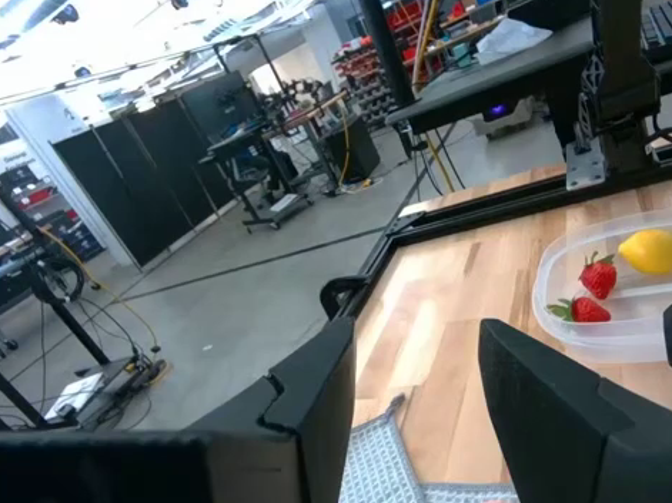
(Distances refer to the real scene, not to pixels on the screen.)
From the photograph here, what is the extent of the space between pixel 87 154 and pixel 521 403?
19.400ft

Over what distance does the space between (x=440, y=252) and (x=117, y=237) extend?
208.16 inches

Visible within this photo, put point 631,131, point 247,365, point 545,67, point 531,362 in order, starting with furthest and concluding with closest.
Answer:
1. point 247,365
2. point 545,67
3. point 631,131
4. point 531,362

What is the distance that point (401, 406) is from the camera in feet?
1.70

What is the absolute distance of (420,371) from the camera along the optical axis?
1.829 ft

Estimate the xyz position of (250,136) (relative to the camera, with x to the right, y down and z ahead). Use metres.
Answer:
(-0.965, -1.320, 5.400)

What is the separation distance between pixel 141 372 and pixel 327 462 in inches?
132.32

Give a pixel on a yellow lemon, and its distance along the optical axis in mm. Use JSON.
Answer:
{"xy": [658, 250], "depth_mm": 409}

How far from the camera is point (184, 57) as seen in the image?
6.05 m

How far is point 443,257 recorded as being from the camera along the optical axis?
80.4cm

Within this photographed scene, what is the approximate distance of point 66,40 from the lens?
548.1 cm

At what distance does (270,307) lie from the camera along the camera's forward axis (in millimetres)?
3288

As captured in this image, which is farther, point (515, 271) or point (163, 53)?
point (163, 53)

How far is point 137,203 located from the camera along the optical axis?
5546 mm

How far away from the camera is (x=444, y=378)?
52.2cm

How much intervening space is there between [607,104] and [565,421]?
56.1 cm

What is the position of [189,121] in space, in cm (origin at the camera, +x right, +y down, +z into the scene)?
(-181.1, -161.3, 592.4)

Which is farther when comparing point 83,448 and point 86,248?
point 86,248
